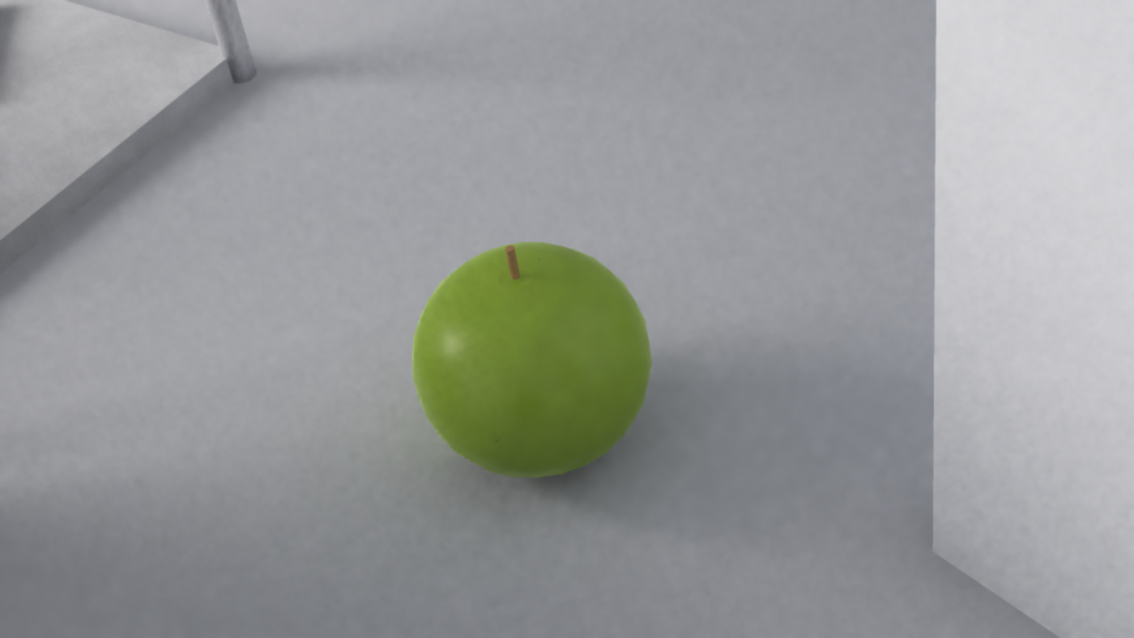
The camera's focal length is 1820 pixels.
what is distance of the spot at (1120, 133) to the camera
Answer in cm. Answer in JSON.
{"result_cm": 34.9}
How far is the spot at (96, 193) from where the picture was taken? Answer in cm. Answer in JSON.
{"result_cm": 65.3}
Which is the far one, the spot at (44, 262) or the spot at (237, 634)? Answer in JSON.
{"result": "spot at (44, 262)"}
is the spot at (24, 631) further away than 28 centimeters from cam
Answer in JSON.
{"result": true}
